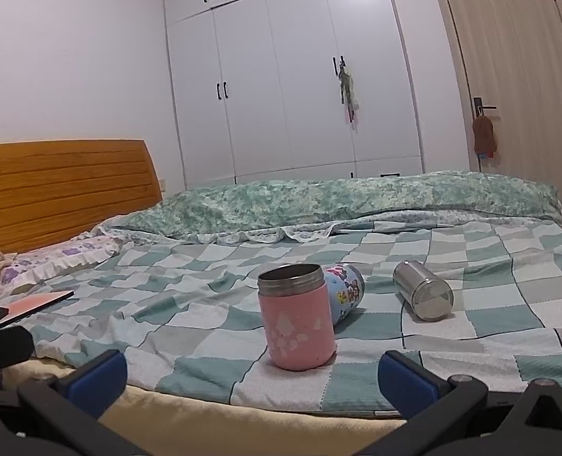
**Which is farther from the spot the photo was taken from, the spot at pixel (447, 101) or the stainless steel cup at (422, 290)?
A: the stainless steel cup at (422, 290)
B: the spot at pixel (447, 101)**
B: the spot at pixel (447, 101)

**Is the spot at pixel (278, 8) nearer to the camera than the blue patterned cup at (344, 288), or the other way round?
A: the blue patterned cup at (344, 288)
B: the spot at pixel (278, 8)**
A: the blue patterned cup at (344, 288)

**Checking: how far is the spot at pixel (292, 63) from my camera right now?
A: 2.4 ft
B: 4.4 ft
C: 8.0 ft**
C: 8.0 ft

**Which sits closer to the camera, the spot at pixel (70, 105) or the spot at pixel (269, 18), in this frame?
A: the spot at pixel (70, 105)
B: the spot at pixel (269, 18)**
A: the spot at pixel (70, 105)

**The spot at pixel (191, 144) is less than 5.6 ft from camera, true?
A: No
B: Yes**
A: No

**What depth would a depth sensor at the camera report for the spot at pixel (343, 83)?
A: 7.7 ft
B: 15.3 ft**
A: 7.7 ft

